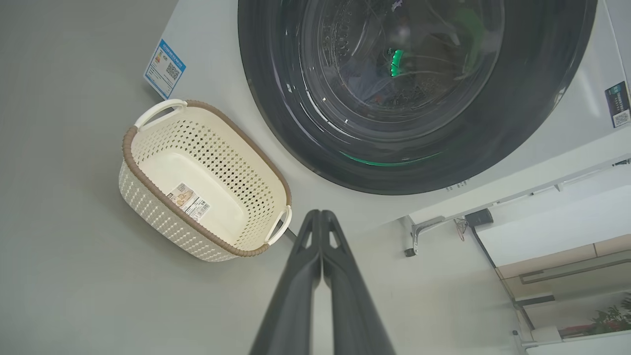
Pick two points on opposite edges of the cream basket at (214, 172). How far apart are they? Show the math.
Physical size: about 25.0 cm
Endpoints: (158, 230), (248, 137)
Size in the image = sqrt((248 - 158)^2 + (230 - 137)^2) = 129 px
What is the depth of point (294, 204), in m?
0.614
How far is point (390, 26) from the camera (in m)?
0.423
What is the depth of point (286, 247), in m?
0.680
